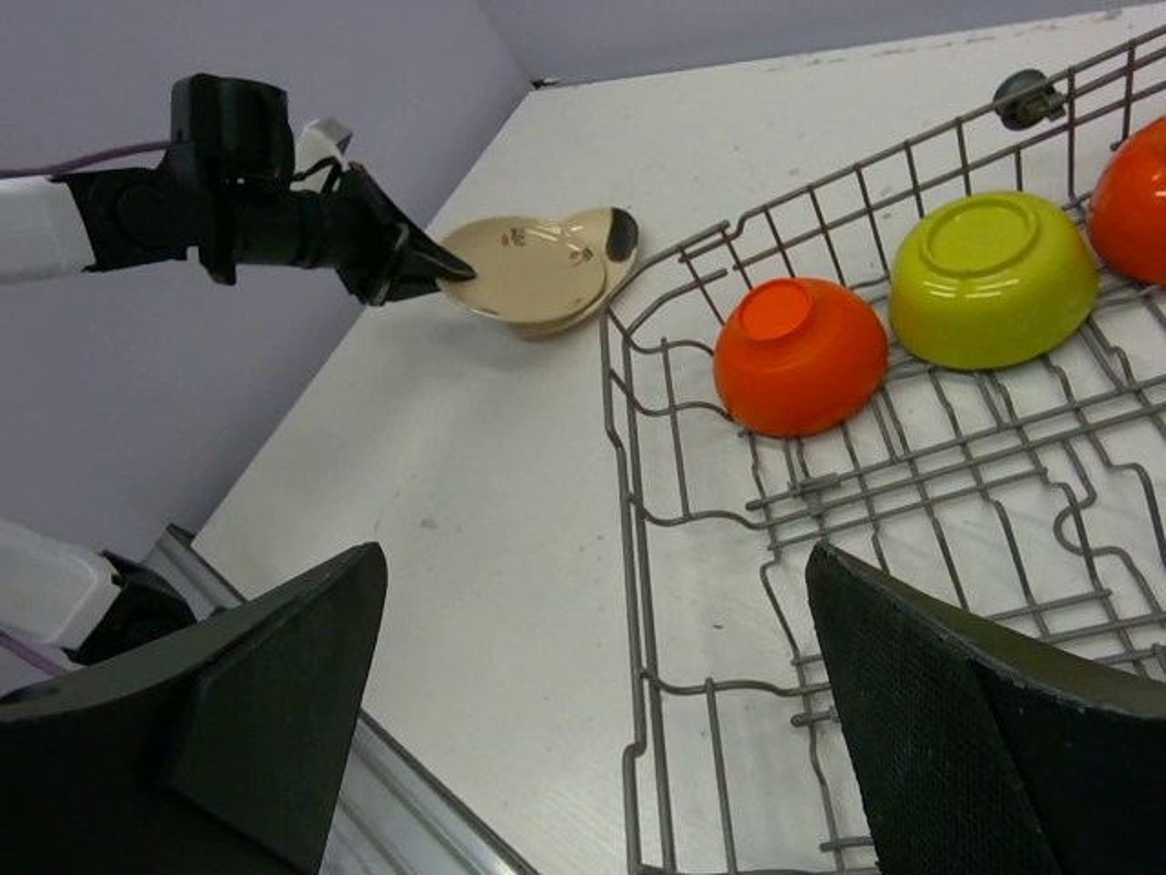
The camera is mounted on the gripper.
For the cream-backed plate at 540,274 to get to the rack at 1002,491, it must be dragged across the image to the right.
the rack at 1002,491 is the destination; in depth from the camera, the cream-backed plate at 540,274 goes closer
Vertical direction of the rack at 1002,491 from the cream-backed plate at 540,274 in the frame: down
